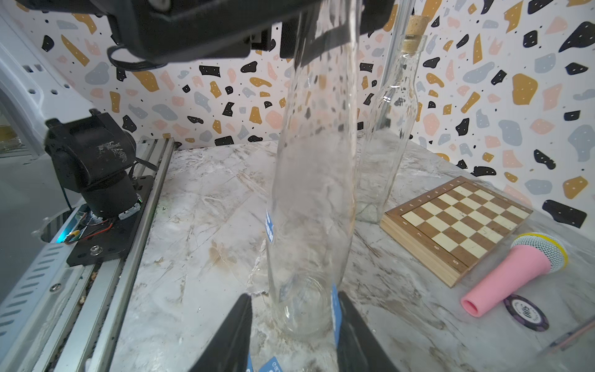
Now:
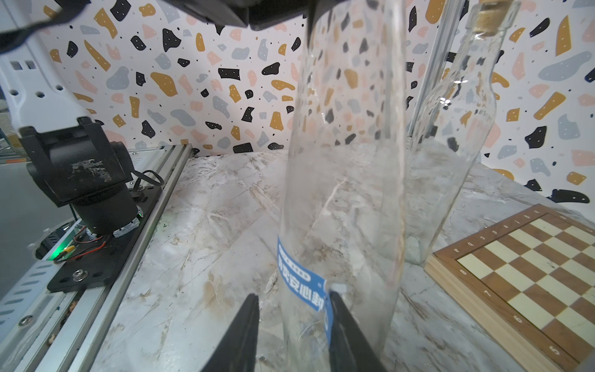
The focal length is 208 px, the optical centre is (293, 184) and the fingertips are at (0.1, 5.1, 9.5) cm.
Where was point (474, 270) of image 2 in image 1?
[412, 221]
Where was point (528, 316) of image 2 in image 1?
[443, 245]
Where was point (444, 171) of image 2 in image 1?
[396, 155]
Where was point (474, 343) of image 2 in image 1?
[411, 268]
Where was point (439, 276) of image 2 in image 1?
[389, 229]
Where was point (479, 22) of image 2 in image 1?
[404, 46]
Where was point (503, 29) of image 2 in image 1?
[418, 52]
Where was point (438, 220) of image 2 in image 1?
[387, 190]
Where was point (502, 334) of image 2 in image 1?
[427, 259]
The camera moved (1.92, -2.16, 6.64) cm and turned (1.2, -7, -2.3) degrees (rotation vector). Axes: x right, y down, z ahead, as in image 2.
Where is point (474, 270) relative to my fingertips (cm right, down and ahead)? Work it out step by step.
In image 1: (412, 221)
Lens distortion: small
Corrected for the turn = (412, 221) rotated by (-1.2, 7, 2.3) degrees = (447, 235)
Shift in y = 235 - 270 = -35 px
Pixels from centre = 235 - 184 = 51 px
Depth = (focal length × move down - pixels from centre × move ahead) / shift = (208 × (-2.16) - 51 × 6.64) / (-35) = (-449.28 - 338.64) / (-35) = -787.92 / (-35) = 22.5 cm
Right of the camera ≈ 19.7 cm
Down from the camera ≈ 8.7 cm
From the fingertips = (right, down, depth) - fingertips = (19.7, 8.7, 22.5) - (0.1, 5.1, 9.5) = (19.6, 3.6, 13.0) cm
Between the fingers? no
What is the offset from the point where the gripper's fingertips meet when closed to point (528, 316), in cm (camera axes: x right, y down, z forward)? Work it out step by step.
In image 1: (443, 245)
Lens distortion: small
Corrected for the turn = (443, 245) rotated by (-1.2, 7, 2.3) degrees = (484, 264)
Shift in y = 264 - 316 = -52 px
Pixels from centre = 264 - 184 = 80 px
Depth = (focal length × move down - pixels from centre × move ahead) / shift = (208 × (-2.16) - 80 × 6.64) / (-52) = (-449.28 - 531.2) / (-52) = -980.48 / (-52) = 18.9 cm
Right of the camera ≈ 21.4 cm
Down from the camera ≈ 11.2 cm
From the fingertips = (right, down, depth) - fingertips = (21.4, 11.2, 18.9) - (0.1, 5.1, 9.5) = (21.3, 6.1, 9.4) cm
Between the fingers? no
